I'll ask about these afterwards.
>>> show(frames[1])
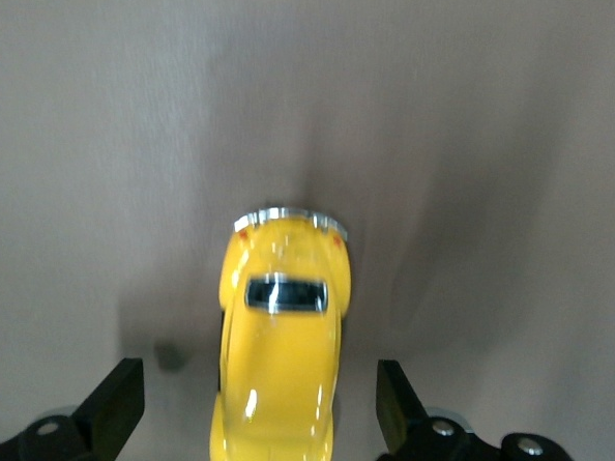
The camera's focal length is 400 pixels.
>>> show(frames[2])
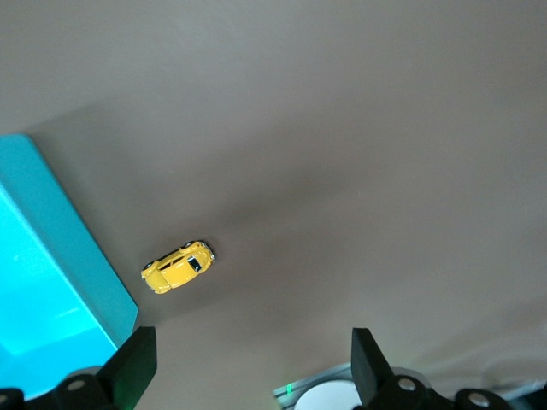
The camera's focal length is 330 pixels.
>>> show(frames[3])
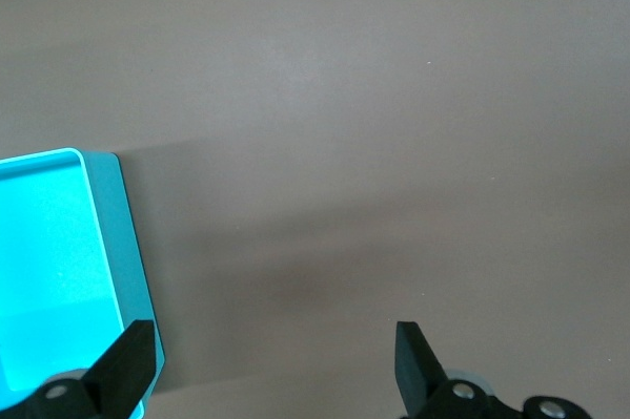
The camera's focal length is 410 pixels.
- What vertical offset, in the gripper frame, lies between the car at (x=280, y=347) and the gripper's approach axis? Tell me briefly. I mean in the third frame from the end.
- Jog 2.4 cm up.
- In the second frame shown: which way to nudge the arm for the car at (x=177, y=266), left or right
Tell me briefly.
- Pretty sure it's left.
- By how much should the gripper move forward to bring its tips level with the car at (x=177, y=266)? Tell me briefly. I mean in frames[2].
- The car at (x=177, y=266): 27.5 cm.
